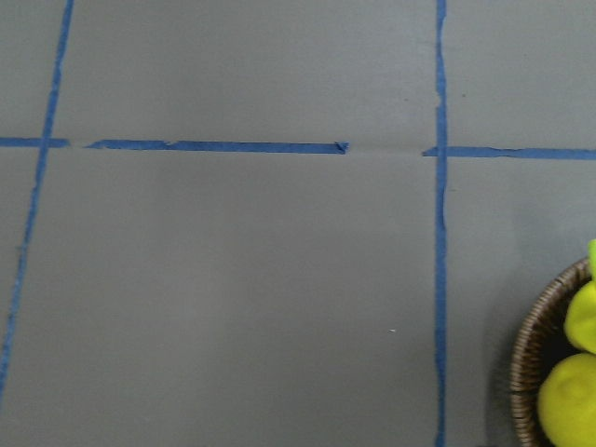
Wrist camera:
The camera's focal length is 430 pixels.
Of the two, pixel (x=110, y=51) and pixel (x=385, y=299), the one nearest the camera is pixel (x=385, y=299).
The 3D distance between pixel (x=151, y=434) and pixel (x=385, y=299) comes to 23.9 centimeters.
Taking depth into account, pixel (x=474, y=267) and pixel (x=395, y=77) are 19.9 centimeters apart.
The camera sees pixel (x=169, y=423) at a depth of 38.0 centimeters.
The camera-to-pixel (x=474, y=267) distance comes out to 38.8 centimeters.
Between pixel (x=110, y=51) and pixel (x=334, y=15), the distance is 23.9 centimeters.
